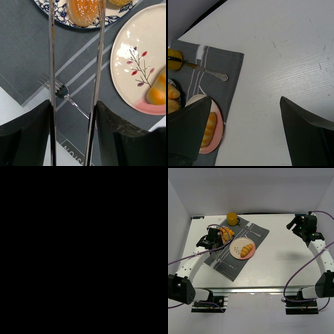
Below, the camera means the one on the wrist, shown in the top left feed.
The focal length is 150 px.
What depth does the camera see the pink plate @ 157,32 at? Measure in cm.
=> 28.3
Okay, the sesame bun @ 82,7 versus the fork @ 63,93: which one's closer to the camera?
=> sesame bun
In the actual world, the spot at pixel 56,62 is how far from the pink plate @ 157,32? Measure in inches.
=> 7.8
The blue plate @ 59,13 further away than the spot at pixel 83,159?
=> nope
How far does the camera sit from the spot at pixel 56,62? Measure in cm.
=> 28.0
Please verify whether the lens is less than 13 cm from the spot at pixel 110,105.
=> nope
